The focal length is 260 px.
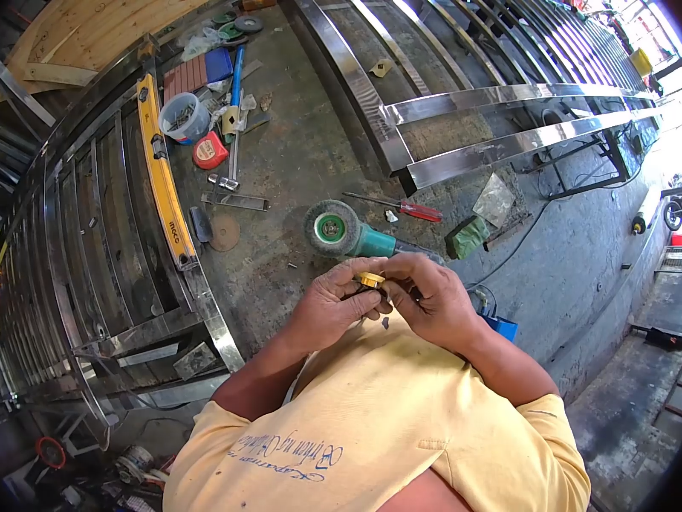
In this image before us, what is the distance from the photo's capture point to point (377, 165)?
1.825ft

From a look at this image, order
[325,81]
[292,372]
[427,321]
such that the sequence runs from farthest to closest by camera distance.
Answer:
[325,81], [292,372], [427,321]

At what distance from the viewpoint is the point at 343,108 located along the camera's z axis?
551 millimetres

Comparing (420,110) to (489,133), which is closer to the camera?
(420,110)

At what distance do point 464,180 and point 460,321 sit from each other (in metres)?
0.425

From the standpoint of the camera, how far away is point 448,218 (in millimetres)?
561

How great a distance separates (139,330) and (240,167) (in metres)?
0.479

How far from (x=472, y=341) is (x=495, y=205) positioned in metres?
0.435

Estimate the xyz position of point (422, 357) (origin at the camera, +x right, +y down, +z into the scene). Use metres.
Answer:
(0.097, 0.121, 0.286)

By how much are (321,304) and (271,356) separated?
95 mm

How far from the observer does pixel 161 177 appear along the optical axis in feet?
1.518

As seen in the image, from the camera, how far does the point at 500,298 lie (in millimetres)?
1314

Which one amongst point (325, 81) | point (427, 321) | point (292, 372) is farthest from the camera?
point (325, 81)

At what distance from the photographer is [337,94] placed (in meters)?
0.549

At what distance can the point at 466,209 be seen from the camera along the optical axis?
22.06 inches

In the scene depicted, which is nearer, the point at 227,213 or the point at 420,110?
the point at 420,110

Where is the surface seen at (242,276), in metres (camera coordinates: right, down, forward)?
(-0.216, 0.045, 0.550)

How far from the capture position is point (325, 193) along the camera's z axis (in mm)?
553

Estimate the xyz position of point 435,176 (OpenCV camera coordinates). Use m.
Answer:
(0.180, -0.149, 0.462)

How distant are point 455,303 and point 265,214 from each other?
17.14 inches

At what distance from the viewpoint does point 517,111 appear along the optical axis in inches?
48.31

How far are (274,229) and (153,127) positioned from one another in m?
0.416

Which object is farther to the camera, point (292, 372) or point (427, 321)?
point (292, 372)
